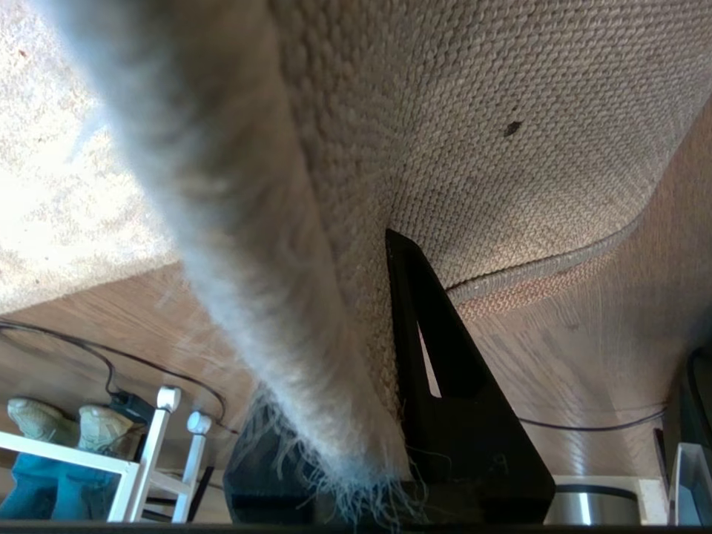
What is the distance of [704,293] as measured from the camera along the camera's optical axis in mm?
423

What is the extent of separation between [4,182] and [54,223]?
0.06m

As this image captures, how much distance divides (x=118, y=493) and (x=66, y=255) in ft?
1.52

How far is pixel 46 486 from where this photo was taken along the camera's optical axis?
1.04m

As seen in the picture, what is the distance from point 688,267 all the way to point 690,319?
0.10m

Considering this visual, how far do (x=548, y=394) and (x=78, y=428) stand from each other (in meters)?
1.07

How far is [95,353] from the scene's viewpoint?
29.48 inches

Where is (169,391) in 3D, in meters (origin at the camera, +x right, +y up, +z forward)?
(-0.323, -0.216, 0.812)

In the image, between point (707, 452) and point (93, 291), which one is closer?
point (707, 452)

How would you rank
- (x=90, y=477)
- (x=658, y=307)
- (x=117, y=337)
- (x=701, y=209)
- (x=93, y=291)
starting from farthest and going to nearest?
(x=90, y=477) → (x=117, y=337) → (x=93, y=291) → (x=658, y=307) → (x=701, y=209)

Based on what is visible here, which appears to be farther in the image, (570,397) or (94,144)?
(570,397)

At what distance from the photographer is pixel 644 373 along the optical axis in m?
0.57

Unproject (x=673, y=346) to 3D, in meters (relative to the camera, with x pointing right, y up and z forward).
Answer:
(0.321, -0.081, 0.508)

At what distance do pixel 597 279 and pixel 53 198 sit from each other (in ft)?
1.56

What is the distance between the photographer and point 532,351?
549mm

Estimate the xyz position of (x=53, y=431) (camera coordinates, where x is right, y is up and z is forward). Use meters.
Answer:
(-0.710, -0.386, 1.070)

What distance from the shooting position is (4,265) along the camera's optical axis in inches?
20.27

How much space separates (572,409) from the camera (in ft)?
2.23

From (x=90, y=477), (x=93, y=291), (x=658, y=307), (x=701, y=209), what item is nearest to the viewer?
(x=701, y=209)

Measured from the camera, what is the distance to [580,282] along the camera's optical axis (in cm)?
43.0

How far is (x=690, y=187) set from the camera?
0.32 meters

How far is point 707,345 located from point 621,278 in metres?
0.16

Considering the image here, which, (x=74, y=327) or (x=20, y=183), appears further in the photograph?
(x=74, y=327)
